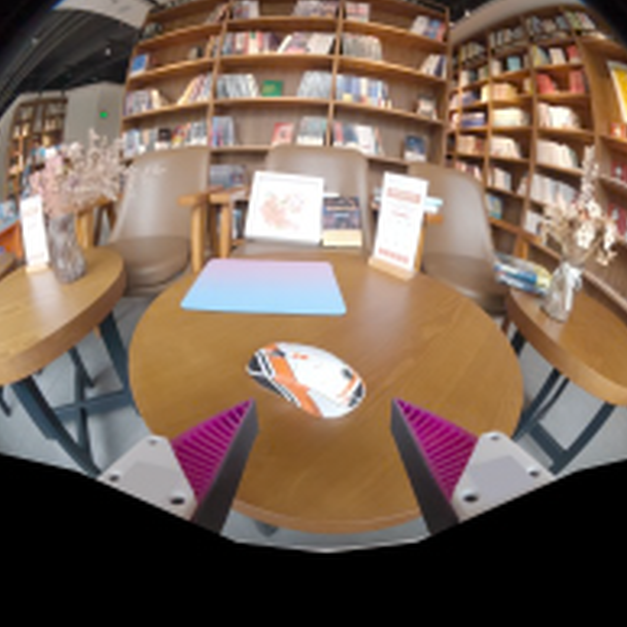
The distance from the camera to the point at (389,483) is 20.3 centimeters.
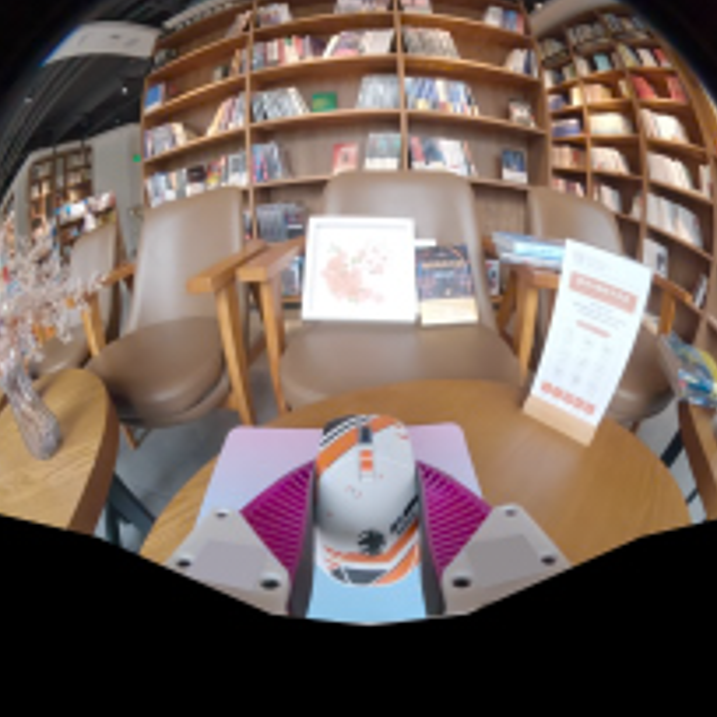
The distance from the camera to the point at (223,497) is 25.5 centimeters.
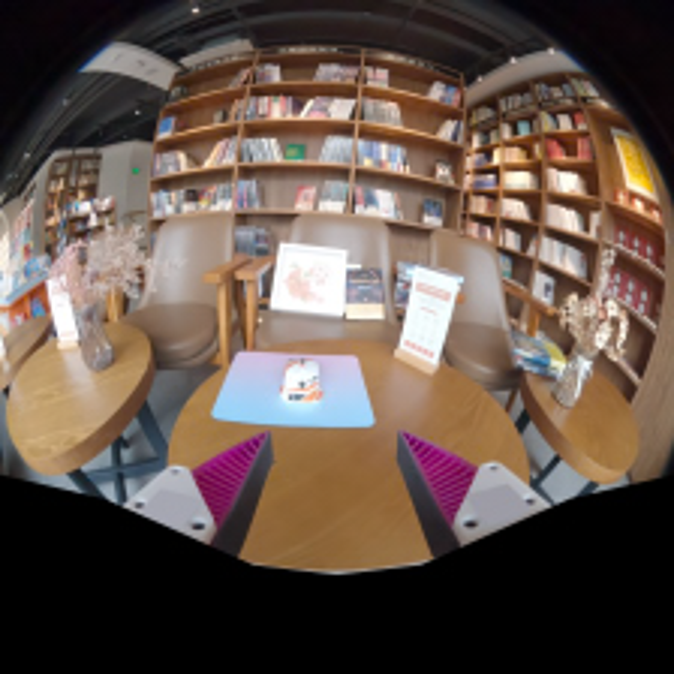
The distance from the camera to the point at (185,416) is 35.8 centimeters.
